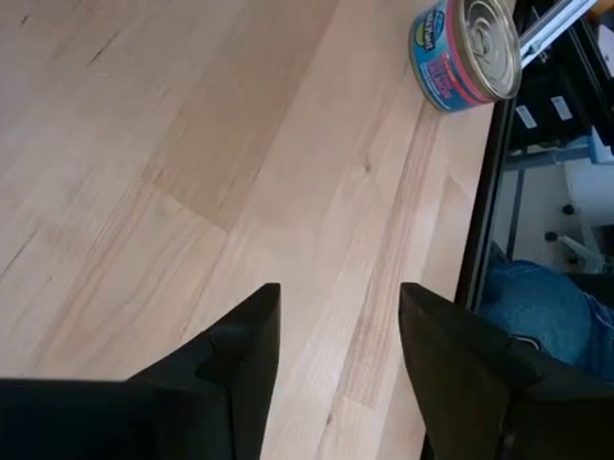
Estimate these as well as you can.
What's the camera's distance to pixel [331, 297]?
22.5 cm
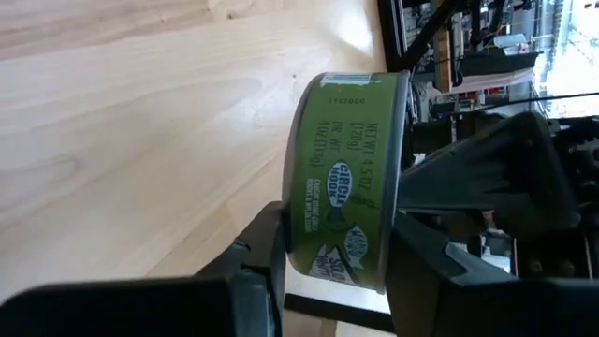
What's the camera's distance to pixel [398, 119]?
8.3 cm
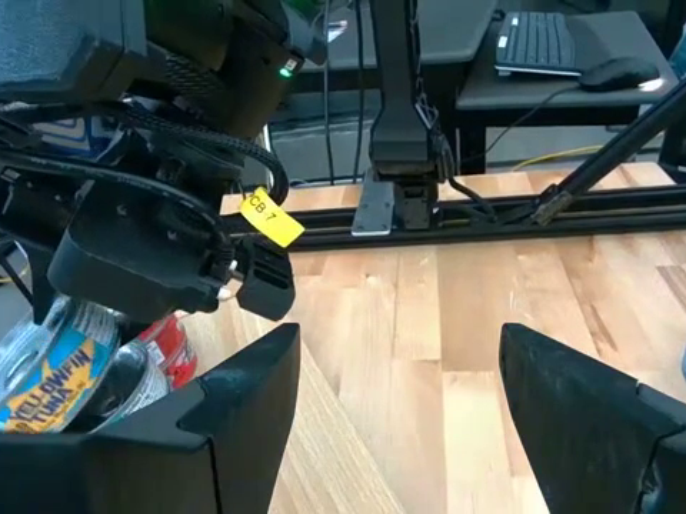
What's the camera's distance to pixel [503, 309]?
46.9 cm
